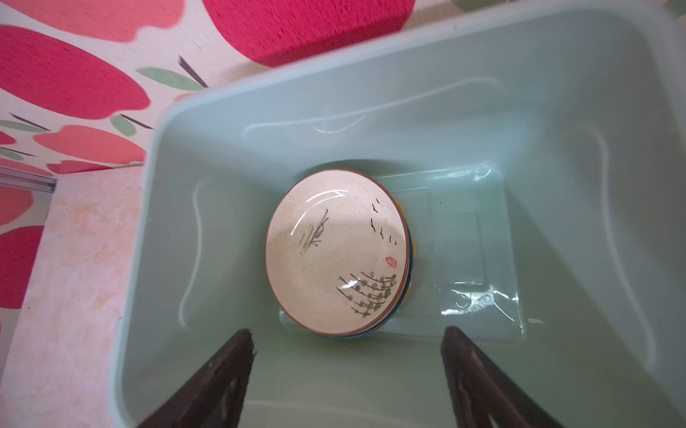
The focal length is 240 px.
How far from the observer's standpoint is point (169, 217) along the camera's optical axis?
0.712 feet

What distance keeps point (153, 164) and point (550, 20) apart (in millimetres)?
303

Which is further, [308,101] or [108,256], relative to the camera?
[108,256]

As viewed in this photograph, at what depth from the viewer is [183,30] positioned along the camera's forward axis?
9.28 inches

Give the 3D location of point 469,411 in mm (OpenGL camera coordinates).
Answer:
(40, -64, -79)

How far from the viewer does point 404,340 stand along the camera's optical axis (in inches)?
11.55

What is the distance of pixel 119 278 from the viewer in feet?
1.534

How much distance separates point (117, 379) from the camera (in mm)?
175

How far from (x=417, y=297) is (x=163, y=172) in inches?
11.89

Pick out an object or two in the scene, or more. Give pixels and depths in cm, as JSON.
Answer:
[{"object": "cream ink-drawn plate", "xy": [336, 251], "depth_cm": 29.8}]

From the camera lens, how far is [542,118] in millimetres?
199

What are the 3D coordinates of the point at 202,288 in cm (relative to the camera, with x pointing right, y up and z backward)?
(-14.4, -7.8, -23.9)

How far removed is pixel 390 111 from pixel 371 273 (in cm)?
16.7

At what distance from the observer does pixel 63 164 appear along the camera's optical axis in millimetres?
541

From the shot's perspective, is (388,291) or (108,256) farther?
(108,256)

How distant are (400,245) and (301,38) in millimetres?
226

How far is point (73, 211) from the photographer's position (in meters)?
0.552
